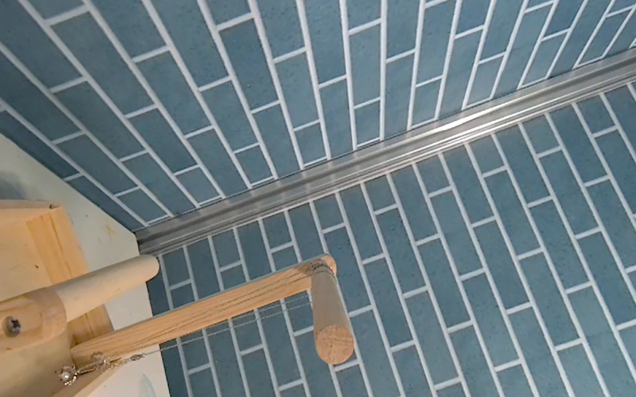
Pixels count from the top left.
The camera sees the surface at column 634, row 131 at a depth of 28.0 in.
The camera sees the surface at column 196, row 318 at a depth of 15.6 in.
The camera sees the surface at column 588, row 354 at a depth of 24.0 in.
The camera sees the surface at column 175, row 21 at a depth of 18.2 in.
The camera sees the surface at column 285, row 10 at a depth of 19.2 in.
